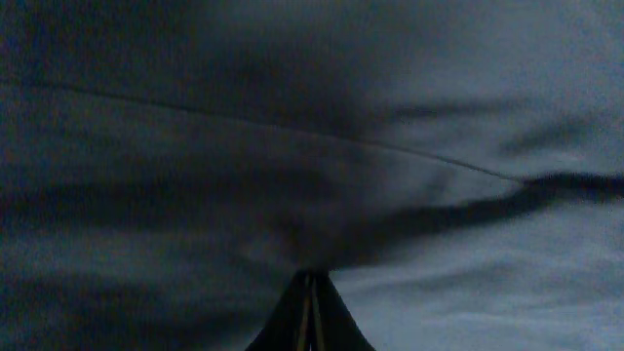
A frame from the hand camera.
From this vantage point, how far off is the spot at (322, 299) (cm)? approx. 7.4 cm
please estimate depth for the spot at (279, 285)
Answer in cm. approx. 9.7 cm
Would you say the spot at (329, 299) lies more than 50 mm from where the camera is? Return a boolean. true
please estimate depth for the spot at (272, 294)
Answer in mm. approx. 97 mm
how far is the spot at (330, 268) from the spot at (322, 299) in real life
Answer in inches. approx. 1.0 in
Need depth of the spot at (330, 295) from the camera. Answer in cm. approx. 7.5 cm
